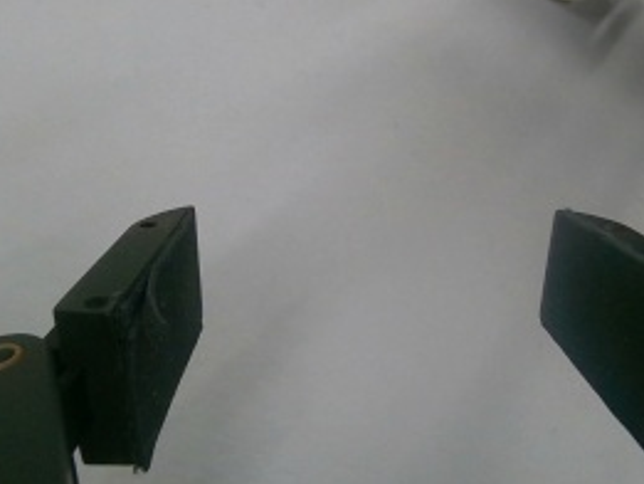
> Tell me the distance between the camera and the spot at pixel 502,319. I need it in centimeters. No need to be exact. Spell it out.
twenty centimetres
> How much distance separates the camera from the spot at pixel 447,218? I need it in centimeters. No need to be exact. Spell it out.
twenty-one centimetres
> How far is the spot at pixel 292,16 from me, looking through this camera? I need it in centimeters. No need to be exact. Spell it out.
twenty-four centimetres
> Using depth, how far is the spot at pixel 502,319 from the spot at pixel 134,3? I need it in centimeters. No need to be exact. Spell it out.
nineteen centimetres
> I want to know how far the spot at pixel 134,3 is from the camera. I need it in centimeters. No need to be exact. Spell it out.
twenty-two centimetres
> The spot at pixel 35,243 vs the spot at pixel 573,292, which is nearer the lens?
the spot at pixel 573,292
